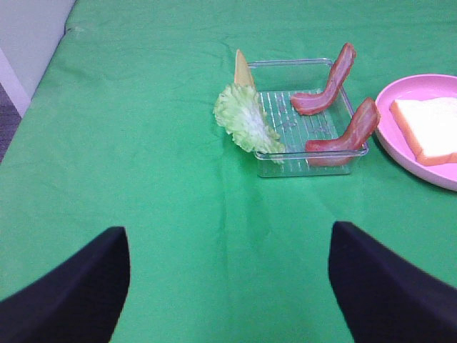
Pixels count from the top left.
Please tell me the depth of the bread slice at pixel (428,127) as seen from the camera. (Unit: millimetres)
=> 469
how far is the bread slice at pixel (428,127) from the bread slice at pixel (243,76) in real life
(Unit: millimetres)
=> 254
